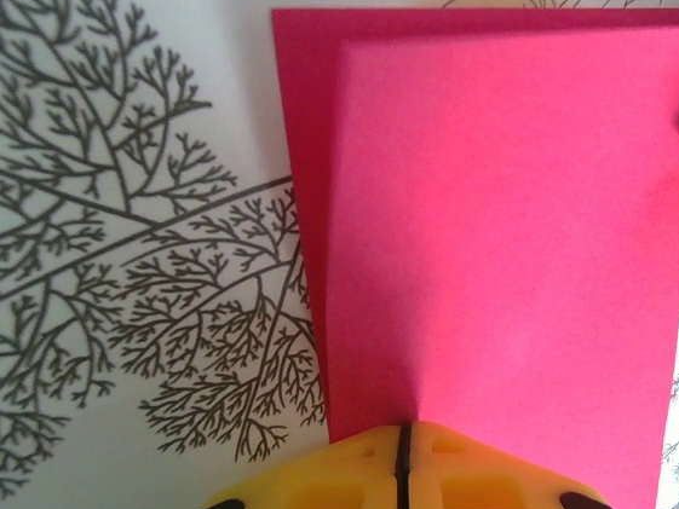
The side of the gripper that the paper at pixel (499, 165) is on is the right.
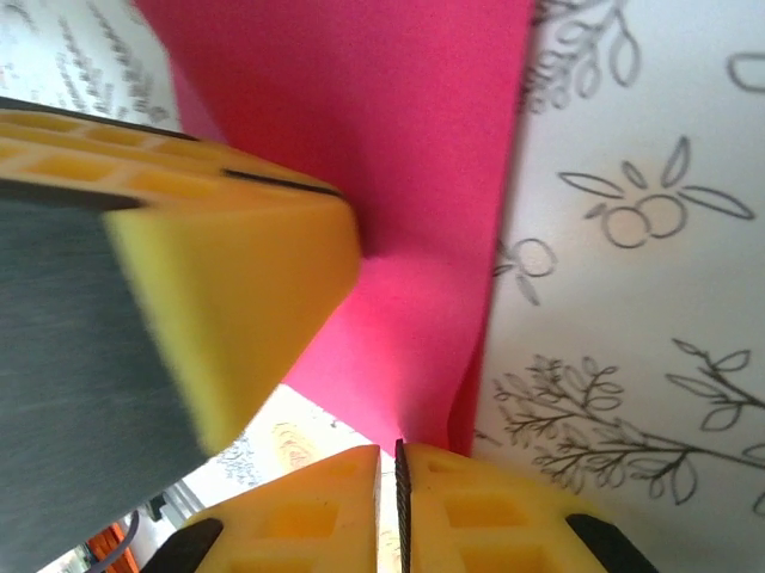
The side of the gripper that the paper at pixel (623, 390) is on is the right.
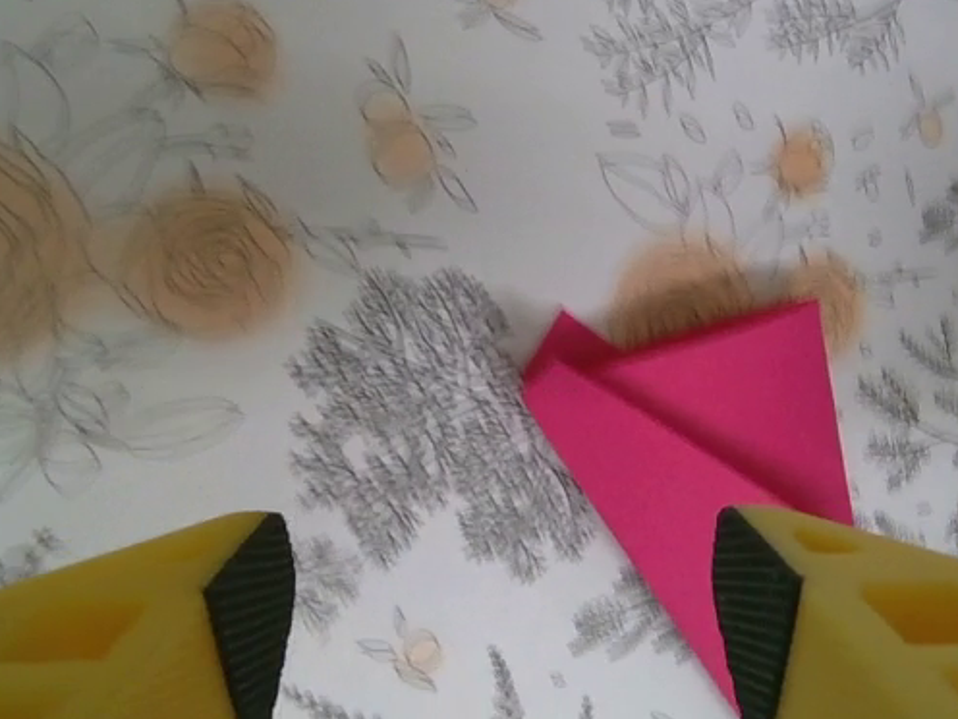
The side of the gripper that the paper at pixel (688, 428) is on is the right.
